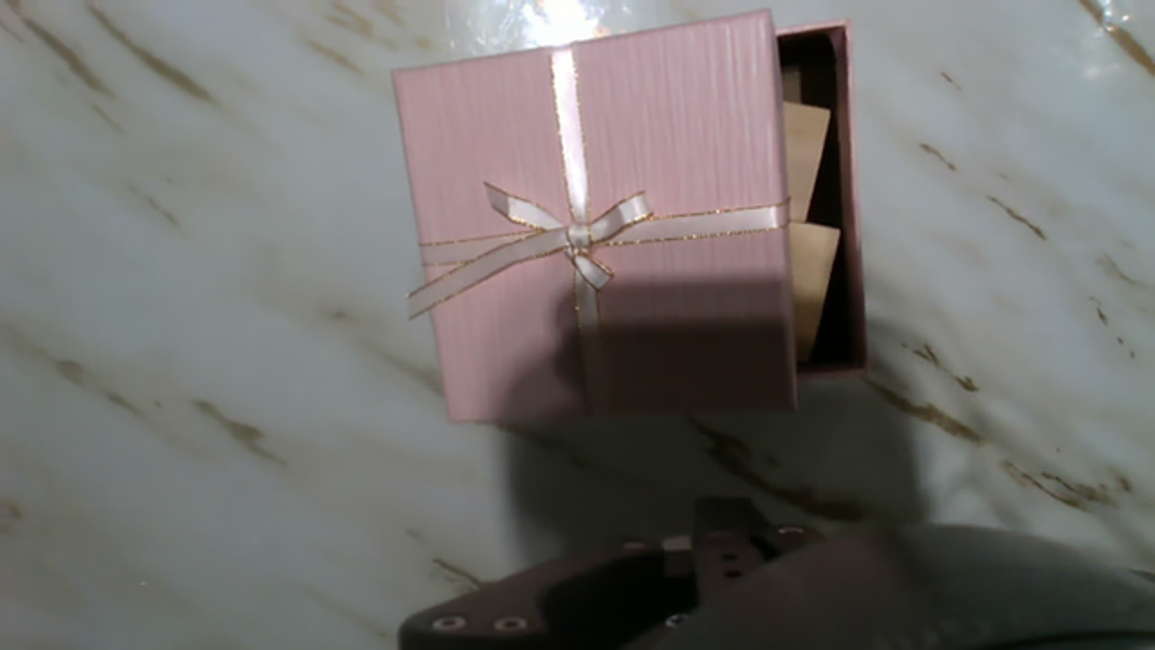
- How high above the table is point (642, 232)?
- 8.9 cm.
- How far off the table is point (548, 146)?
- 8.0 cm.
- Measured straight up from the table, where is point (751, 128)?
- 9.8 cm.
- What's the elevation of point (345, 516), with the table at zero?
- 0.0 cm.
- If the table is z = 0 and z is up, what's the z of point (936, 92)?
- 0.0 cm.
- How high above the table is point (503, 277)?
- 7.5 cm.
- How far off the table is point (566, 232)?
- 8.6 cm.
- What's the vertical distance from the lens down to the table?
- 40.8 cm.
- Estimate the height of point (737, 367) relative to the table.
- 9.4 cm.
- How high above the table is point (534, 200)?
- 7.8 cm.
